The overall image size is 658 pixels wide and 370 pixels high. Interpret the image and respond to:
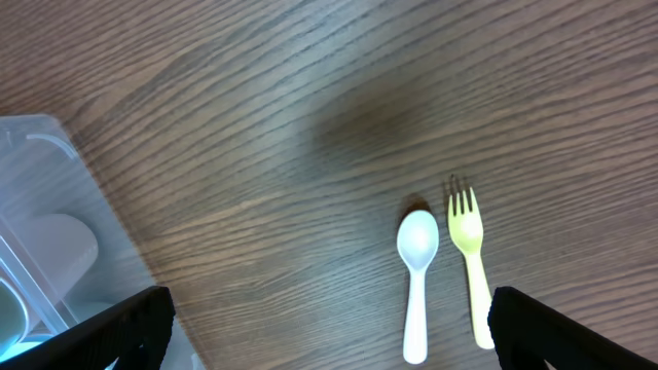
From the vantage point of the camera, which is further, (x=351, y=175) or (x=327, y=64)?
(x=351, y=175)

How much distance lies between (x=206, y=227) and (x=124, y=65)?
0.14m

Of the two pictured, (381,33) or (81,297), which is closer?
(381,33)

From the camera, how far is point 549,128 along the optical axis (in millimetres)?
237

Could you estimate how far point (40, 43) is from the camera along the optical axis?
0.24 meters

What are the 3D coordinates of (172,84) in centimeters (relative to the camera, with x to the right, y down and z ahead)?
(-11.4, -7.3, 24.6)

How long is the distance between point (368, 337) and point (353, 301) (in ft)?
0.14

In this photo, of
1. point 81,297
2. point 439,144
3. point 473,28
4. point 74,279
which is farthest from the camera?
point 81,297

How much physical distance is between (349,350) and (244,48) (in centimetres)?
28.0

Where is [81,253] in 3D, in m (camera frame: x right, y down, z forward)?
(-0.213, 0.061, 0.288)

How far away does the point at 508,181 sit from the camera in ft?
0.83

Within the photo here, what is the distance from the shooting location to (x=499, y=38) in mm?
220

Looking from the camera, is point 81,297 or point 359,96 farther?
point 81,297

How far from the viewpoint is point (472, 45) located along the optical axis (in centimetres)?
22.3

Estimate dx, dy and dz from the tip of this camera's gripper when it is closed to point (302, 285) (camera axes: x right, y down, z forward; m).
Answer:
(-0.020, 0.056, 0.202)

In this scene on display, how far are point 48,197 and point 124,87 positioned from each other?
0.418 ft

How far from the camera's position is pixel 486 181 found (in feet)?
0.83

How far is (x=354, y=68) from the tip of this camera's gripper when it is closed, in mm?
181

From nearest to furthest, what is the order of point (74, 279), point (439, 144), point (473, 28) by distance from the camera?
point (473, 28) < point (439, 144) < point (74, 279)

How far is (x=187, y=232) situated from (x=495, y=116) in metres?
0.26

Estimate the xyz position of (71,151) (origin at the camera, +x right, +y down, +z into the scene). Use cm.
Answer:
(-20.8, -2.6, 27.0)

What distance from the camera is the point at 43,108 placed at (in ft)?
0.85

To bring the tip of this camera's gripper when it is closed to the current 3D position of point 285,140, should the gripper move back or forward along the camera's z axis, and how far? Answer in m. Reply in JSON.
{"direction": "forward", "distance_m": 0.159}

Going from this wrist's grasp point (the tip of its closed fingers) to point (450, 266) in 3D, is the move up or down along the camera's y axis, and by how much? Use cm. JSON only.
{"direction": "down", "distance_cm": 3.5}

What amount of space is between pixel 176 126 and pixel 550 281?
329 millimetres

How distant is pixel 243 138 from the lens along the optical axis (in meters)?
0.26

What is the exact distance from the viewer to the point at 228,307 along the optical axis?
31.1 centimetres
